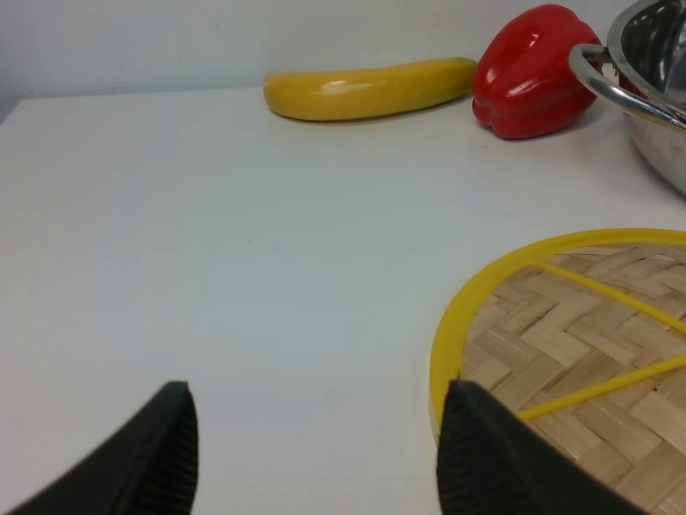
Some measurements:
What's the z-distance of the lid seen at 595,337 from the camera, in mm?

approx. 292 mm

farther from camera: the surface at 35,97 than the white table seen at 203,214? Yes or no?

yes

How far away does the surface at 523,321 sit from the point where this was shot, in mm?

approx. 304 mm

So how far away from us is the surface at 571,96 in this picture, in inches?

approx. 17.0 in

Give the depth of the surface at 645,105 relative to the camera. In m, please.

approx. 0.345 m

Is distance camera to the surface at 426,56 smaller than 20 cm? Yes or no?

no

